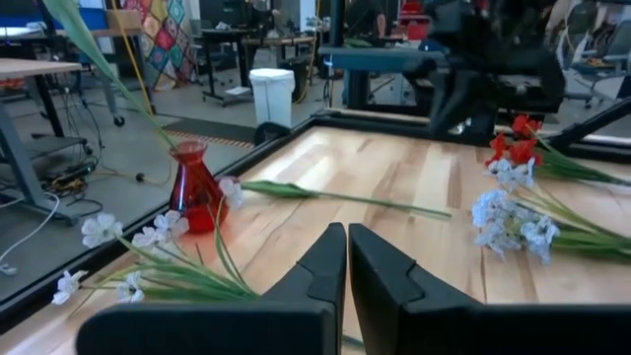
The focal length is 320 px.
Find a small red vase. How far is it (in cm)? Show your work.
Position in the image: (195, 193)
Edge pixels: (178, 144), (207, 231)
Apparent size = √((207 − 178)² + (231 − 144)²) = 92 px
True size ≈ 10.5 cm
Distance = focal length × true size / apparent size = 320 × 10.5 / 92 = 36.5 cm
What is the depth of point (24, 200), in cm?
198.6
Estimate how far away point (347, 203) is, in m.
0.443
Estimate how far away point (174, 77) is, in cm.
540.8
